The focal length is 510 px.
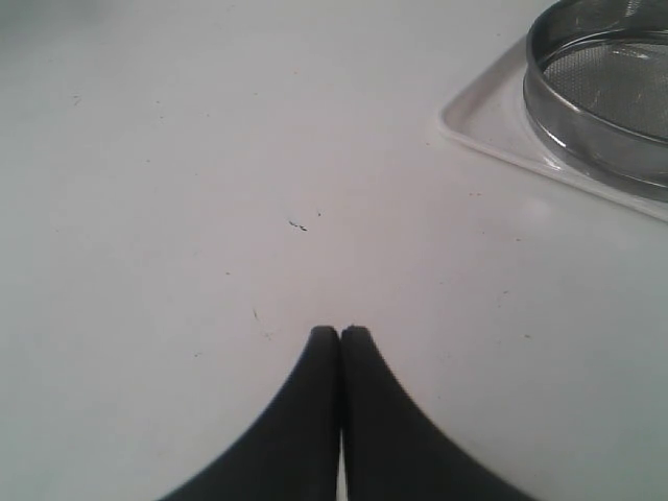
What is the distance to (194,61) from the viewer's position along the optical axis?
0.488 meters

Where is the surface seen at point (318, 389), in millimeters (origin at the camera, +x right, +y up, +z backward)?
(-2, -28, -87)

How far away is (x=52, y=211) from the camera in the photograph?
0.342 m

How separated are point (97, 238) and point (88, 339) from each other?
3.00 inches

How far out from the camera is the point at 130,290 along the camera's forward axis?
0.289 m

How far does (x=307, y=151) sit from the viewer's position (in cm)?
37.4

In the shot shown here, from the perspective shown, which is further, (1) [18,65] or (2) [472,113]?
(1) [18,65]

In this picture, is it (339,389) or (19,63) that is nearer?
(339,389)

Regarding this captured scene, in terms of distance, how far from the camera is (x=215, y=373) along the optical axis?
24.9 cm

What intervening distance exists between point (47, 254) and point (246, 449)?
0.291 m

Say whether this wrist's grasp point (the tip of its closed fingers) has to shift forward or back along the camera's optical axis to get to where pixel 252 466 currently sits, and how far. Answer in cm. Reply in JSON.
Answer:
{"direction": "back", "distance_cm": 5.4}

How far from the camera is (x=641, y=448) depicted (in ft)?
0.697

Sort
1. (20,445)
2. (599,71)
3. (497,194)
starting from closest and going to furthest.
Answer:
1. (20,445)
2. (497,194)
3. (599,71)

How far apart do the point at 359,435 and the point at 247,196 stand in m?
0.277

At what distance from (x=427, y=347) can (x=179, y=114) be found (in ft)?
0.934

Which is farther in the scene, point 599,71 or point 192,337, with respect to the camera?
point 599,71

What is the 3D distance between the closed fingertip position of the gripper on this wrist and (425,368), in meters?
0.135

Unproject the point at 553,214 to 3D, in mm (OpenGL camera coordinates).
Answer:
(135, 8, -315)

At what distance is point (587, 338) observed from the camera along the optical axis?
251mm

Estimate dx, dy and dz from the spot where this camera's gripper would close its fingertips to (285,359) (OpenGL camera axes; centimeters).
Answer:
(-2.4, -3.3, -13.2)

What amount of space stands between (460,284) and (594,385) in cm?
7.8

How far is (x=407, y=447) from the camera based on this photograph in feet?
0.233

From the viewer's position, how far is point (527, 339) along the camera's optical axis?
0.252m

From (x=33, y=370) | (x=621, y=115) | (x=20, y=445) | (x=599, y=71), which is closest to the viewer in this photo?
(x=20, y=445)

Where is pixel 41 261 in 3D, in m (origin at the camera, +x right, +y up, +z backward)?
(-0.173, -0.020, -0.309)

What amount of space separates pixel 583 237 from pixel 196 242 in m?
0.229

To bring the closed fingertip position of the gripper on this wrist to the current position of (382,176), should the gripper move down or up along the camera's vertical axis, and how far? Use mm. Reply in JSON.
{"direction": "up", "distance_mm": 66}
